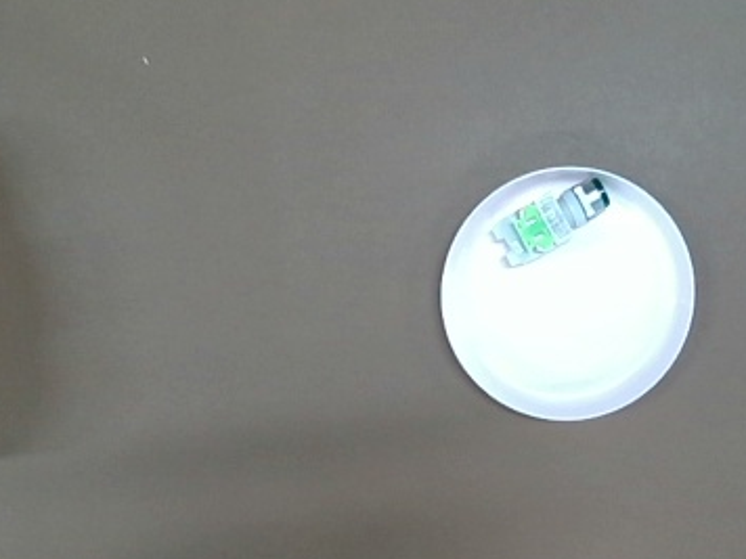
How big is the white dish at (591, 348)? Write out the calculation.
Actual span ≈ 18.4 cm
Edge pixels: (441, 294), (694, 294)
Span in the image = 694 - 441 = 253 px
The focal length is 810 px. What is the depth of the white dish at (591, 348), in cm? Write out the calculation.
Distance = focal length × actual span / span in the image = 810 × 18.4 / 253 = 58.9 cm
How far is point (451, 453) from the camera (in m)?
0.626
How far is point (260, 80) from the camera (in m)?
0.587
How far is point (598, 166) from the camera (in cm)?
59.1
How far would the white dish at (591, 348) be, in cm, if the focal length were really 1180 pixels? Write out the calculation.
Distance = focal length × actual span / span in the image = 1180 × 18.4 / 253 = 85.8 cm
